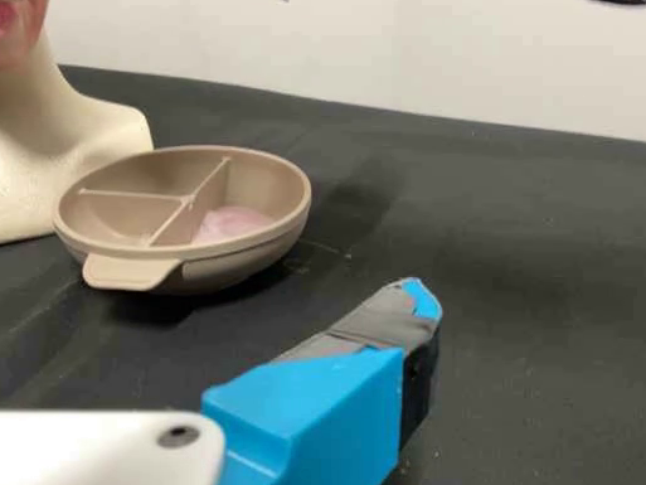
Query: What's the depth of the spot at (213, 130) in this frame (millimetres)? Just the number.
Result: 622
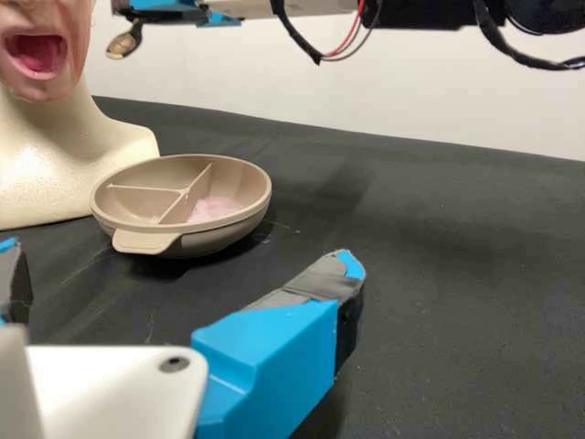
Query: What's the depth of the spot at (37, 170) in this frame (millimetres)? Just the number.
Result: 426
